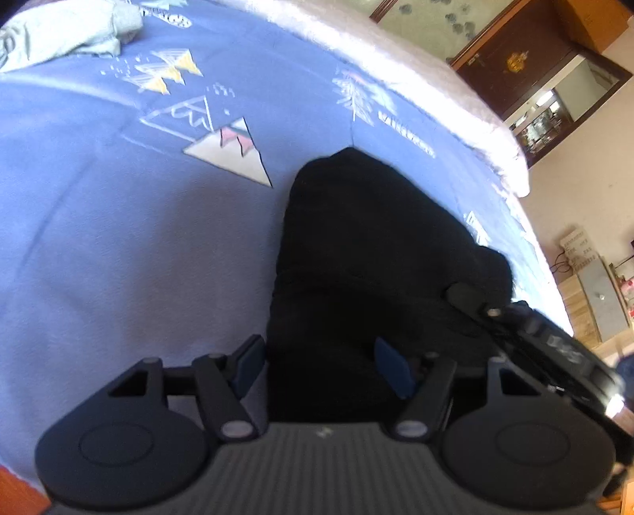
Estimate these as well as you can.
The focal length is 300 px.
From where this photo was taken, how far away is the point at <372, 103>?
Answer: Looks like 56.7 cm.
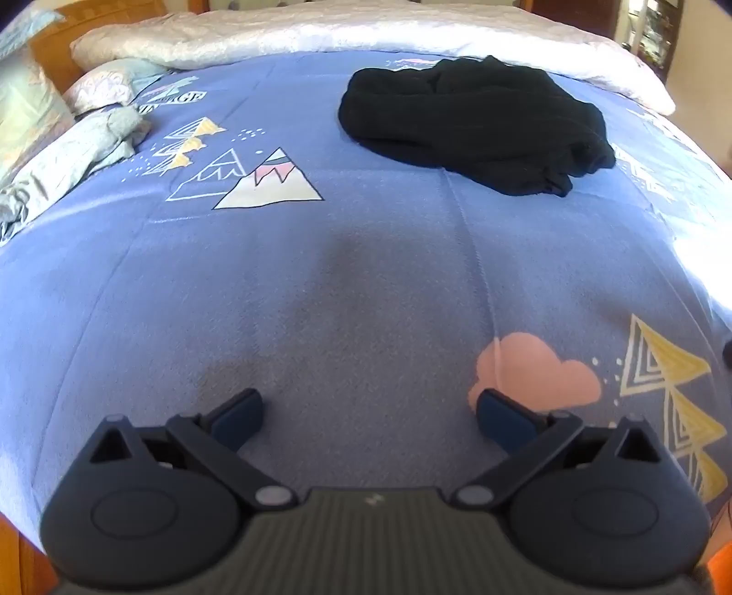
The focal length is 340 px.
From where this photo was taken, how far away is the point at <533, 236>?
Answer: Looks like 19.6 cm.
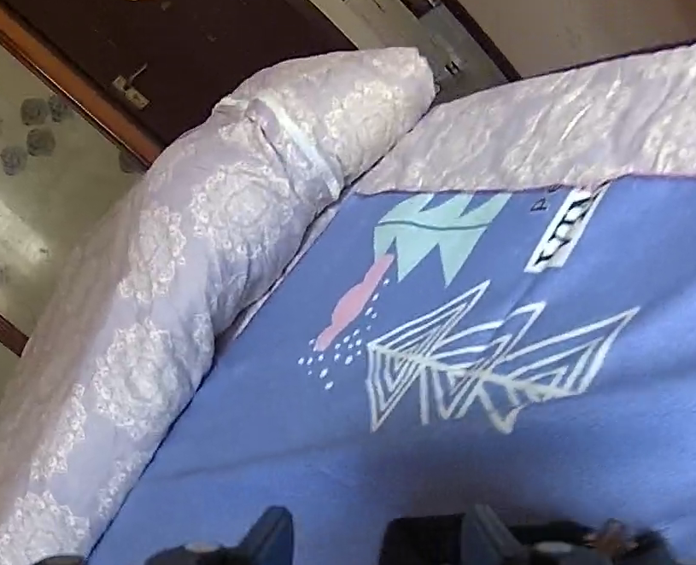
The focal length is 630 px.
From where this photo was taken, how far away is the point at <435, 37>?
Answer: Looks like 263.7 cm.
